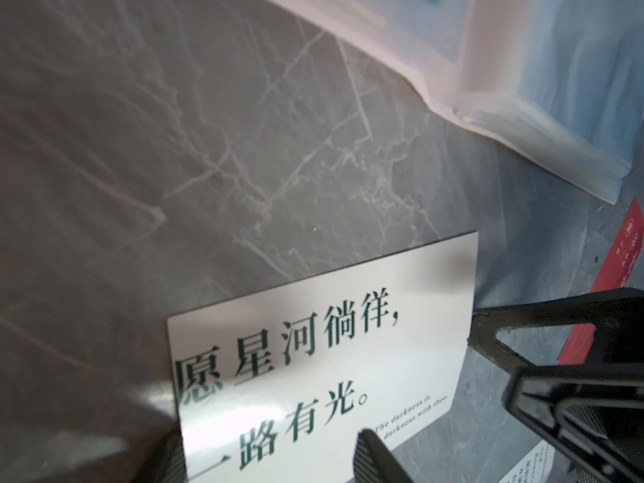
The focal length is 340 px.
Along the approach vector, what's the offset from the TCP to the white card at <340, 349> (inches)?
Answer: Something like 1.4 inches.
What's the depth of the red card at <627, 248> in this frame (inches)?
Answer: Its depth is about 11.7 inches.
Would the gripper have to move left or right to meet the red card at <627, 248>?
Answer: I'm going with right.
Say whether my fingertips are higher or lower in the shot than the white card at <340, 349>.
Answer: The fingertips are lower in the shot.
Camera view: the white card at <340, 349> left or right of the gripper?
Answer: Right.
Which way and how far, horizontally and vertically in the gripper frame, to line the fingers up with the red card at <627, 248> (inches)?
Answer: The gripper should go 12.3 inches right and 1.6 inches down.
